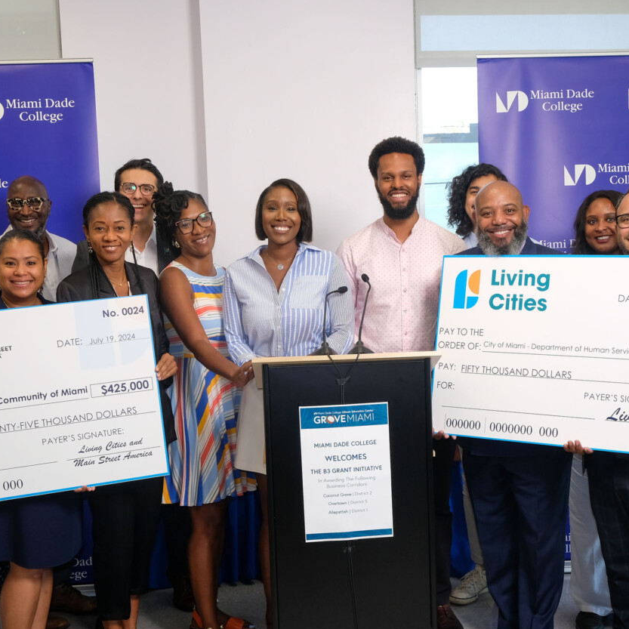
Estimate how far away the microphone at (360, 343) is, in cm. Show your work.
Edge pixels: (368, 275), (355, 354)
True span parallel to the image plane ≈ 31.9 cm
Apparent span = √((368 - 355)² + (354 - 275)²) = 80 px
Focal length ≈ 780 px
Distance from the camera = focal length · true span / apparent span = 780 · 31.9 / 80 = 311.0 cm
